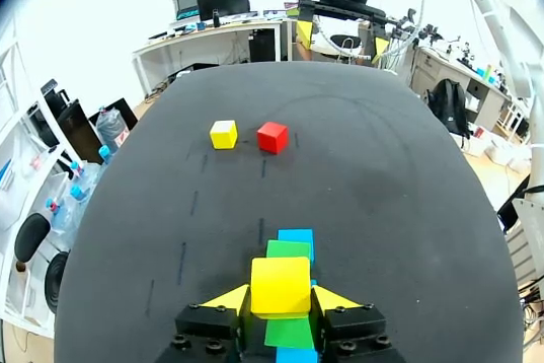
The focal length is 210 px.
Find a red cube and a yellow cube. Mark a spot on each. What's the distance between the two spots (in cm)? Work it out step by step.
Red cube: pixel (274, 134), depth ≈ 26.5 cm
Yellow cube: pixel (281, 281), depth ≈ 10.4 cm
Offset in the image plane ≈ 13.2 cm
Depth offset = 26.5 - 10.4 = 16.1 cm
Straight-line distance = √(offset in the image plane² + depth offset²) = √(13.2² + 16.1²) = 20.8 cm
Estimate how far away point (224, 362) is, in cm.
5.4
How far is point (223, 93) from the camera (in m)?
0.409
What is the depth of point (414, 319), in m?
0.158
